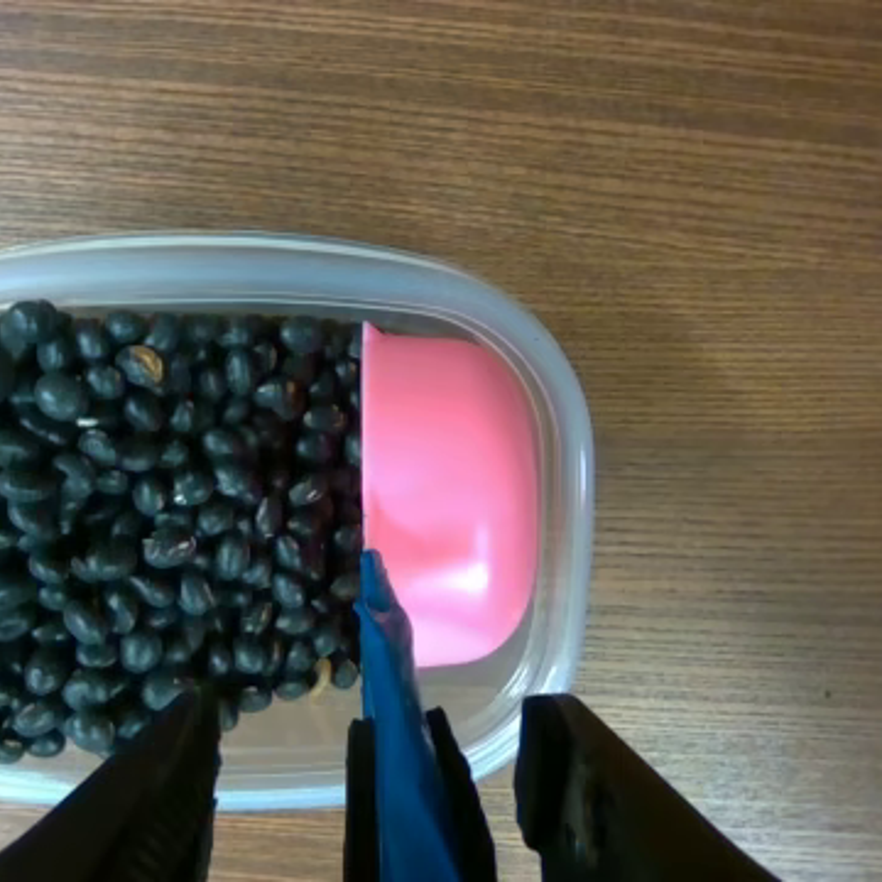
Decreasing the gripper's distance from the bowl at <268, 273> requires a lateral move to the left.
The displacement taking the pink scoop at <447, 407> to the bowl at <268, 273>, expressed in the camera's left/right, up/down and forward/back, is 0.035 m left, 0.027 m up and 0.007 m forward.
